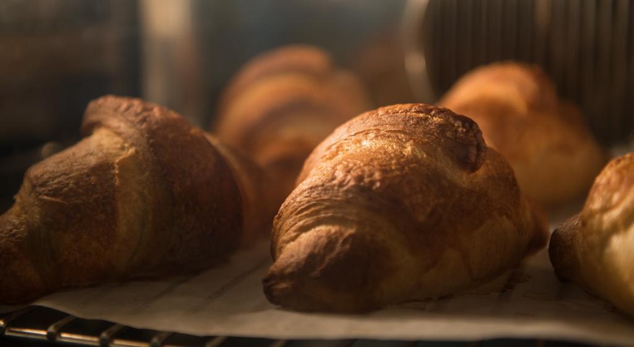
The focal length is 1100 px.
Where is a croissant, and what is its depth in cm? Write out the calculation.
Pixel: (399, 215)
Edges: (272, 253), (513, 180)
Size in pixels = sqrt((513 - 272)^2 + (253 - 180)^2) = 252 px
Actual size: about 9.8 cm
Depth = focal length * actual size / size in pixels = 1100 * 9.8 / 252 = 42.8 cm
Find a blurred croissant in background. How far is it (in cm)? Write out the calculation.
Pixel: (530, 128)
Edges: (471, 72), (589, 187)
Size in pixels = sqrt((589 - 471)^2 + (187 - 72)^2) = 165 px
Actual size: about 9.2 cm
Depth = focal length * actual size / size in pixels = 1100 * 9.2 / 165 = 61.3 cm
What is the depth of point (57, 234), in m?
0.451
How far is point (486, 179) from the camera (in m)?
0.449
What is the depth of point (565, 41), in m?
0.692
